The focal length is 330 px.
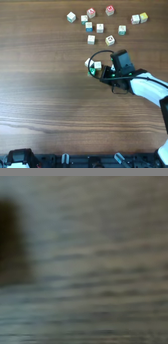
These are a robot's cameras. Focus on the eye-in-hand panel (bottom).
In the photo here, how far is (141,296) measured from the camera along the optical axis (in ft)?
0.289

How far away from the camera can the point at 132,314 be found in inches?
3.50

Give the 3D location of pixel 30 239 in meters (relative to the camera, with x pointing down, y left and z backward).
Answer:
(-0.006, 0.015, -0.095)

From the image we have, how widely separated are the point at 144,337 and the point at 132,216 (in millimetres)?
31

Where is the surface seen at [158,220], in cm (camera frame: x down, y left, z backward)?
(-0.9, -1.7, -8.6)

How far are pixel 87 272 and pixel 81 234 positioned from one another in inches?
0.40

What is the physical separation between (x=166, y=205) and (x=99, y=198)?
16 millimetres

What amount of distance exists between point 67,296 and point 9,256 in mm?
21

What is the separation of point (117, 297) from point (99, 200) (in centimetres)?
2.5

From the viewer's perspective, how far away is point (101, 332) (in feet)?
0.300

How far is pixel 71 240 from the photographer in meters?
0.092

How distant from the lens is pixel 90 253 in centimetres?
9.1

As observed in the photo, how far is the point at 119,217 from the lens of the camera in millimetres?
88

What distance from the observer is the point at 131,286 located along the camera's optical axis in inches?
3.49

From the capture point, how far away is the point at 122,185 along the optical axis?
0.287 ft

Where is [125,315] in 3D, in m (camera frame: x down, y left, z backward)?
(0.015, -0.010, -0.089)

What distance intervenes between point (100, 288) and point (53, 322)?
1.7cm

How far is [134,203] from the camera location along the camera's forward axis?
8.7cm
